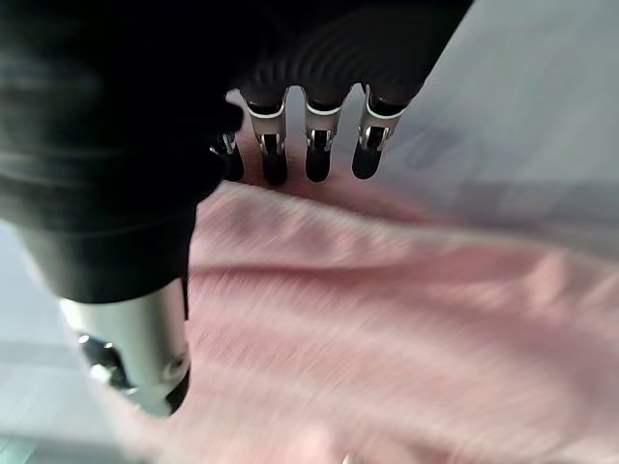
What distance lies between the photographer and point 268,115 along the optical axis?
138 mm

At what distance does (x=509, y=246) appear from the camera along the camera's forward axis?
0.195m

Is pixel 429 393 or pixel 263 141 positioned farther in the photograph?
pixel 429 393

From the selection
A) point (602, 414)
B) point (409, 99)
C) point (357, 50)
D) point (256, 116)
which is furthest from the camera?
point (602, 414)

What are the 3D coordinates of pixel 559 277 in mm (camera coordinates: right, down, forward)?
(167, 20, 193)

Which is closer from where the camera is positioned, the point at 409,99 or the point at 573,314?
the point at 409,99

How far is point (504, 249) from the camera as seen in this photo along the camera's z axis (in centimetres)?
19.5

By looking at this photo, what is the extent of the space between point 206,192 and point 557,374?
9.75 inches

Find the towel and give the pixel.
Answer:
(387, 329)

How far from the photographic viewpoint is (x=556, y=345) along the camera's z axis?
195 mm

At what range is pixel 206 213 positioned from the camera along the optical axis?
17.6 centimetres

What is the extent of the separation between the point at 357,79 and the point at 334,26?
2.2 centimetres

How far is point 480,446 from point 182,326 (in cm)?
22.9

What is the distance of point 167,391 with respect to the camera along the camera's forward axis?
3.32 inches

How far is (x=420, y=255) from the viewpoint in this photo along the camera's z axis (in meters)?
0.192

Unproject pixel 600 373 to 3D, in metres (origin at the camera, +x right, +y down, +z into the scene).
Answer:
(0.193, 0.080, 0.190)

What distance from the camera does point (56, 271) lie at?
0.057 metres
